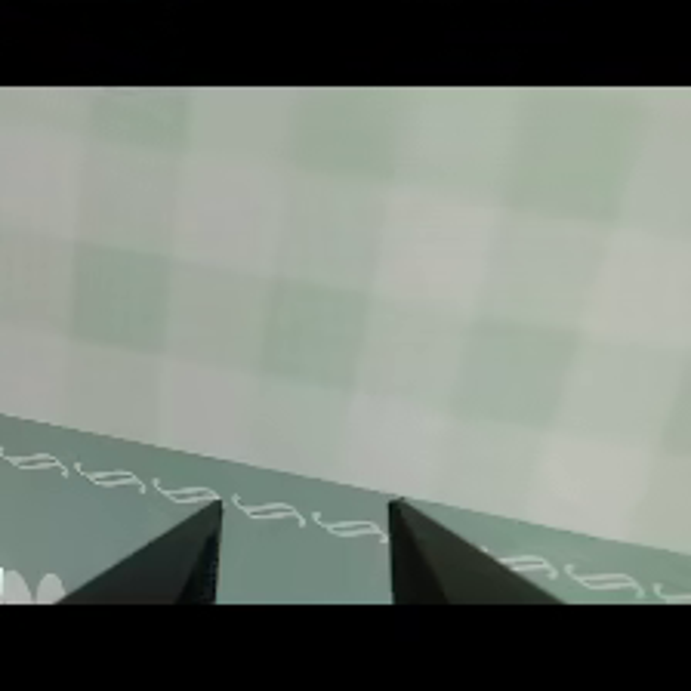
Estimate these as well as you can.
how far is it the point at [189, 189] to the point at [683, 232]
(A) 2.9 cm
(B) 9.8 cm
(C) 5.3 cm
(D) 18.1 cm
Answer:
(D)
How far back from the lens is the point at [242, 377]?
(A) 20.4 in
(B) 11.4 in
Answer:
(B)
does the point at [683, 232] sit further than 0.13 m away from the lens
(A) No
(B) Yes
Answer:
(B)
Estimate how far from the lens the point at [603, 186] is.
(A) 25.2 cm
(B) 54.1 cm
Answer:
(A)
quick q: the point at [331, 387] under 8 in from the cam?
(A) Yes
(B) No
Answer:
(B)
